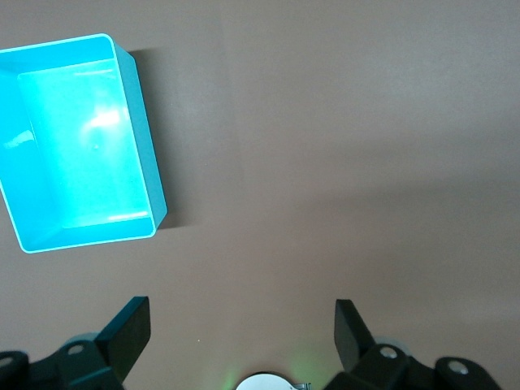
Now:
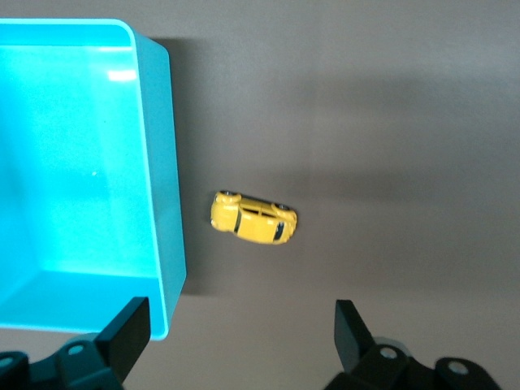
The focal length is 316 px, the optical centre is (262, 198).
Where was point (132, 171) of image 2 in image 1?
[121, 140]
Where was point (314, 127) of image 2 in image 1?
[232, 91]
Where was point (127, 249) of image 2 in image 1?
[123, 200]
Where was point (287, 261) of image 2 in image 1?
[234, 188]
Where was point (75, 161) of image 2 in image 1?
[82, 140]
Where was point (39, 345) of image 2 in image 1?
[64, 297]
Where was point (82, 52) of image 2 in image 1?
[82, 67]
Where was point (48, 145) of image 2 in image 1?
[63, 132]
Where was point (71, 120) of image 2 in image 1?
[77, 112]
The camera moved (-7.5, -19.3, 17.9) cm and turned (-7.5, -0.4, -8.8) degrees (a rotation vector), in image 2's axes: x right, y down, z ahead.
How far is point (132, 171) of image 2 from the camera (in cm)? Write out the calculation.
In image 1: (121, 140)
Lens distortion: small
Without the rotation = (121, 140) rotated by (7.5, 0.4, 8.8) degrees = (132, 75)
Disparity in y = 75 − 171 = -96 px
Pixels from centre = 75 − 198 = -123 px
Depth = (focal length × move down − pixels from centre × move ahead) / disparity = (316 × (-19.3) − (-123) × 17.9) / (-96) = (-6098.8 − (-2201.7)) / (-96) = -3897.1 / (-96) = 40.6 cm
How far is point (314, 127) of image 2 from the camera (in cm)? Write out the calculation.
In image 1: (232, 91)
Lens distortion: small
Without the rotation = (232, 91) rotated by (7.5, 0.4, 8.8) degrees = (254, 39)
Disparity in y = 39 − 127 = -88 px
Pixels from centre = 39 − 198 = -159 px
Depth = (focal length × move down − pixels from centre × move ahead) / disparity = (316 × (-19.3) − (-159) × 17.9) / (-88) = (-6098.8 − (-2846.1)) / (-88) = -3252.7 / (-88) = 37.0 cm
